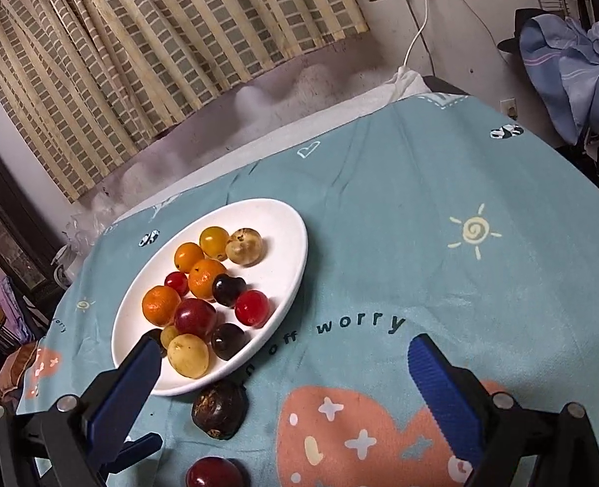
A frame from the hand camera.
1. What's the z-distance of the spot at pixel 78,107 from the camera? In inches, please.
roughly 36.1 in
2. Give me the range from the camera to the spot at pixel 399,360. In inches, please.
roughly 7.0 in
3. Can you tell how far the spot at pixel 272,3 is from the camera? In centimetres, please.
roughly 65.8 cm
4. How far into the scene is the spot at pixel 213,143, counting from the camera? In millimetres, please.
roughly 1101 mm
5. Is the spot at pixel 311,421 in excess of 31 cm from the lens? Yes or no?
no
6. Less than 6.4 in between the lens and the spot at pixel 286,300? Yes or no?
no
